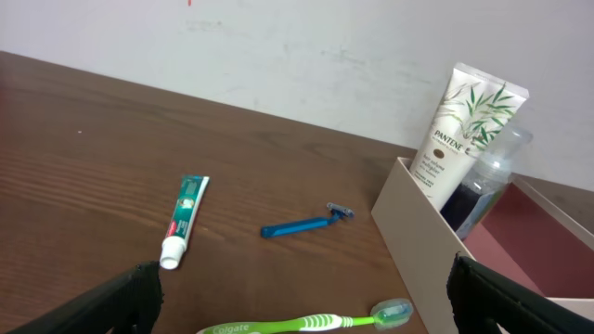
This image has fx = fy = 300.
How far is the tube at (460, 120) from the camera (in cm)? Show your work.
Physical size ≈ 12.5 cm
Endpoints: (414, 179), (495, 77)
Apparent size = √((495 − 414)² + (179 − 77)²) = 130 px
Distance = focal length × physical size / apparent size = 300 × 12.5 / 130 = 28.8 cm
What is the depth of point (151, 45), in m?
0.547
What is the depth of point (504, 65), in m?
0.555
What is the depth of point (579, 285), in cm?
31.5
